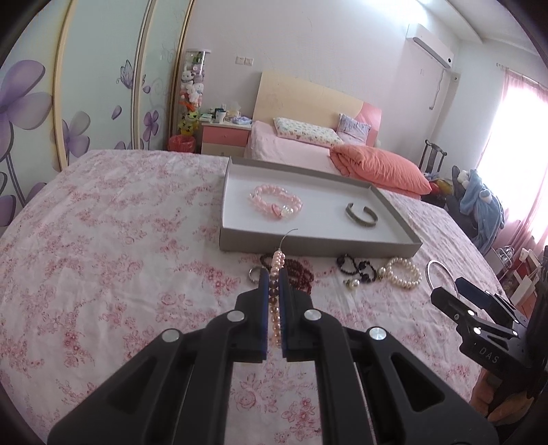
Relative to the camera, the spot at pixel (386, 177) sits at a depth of 120.0cm.
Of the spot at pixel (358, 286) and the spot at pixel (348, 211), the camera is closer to the spot at pixel (358, 286).
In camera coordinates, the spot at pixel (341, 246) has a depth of 25.8cm.
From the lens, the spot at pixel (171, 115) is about 183.3cm away.
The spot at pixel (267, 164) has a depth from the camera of 39.6cm.
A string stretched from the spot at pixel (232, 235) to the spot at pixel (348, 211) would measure 23.4cm.
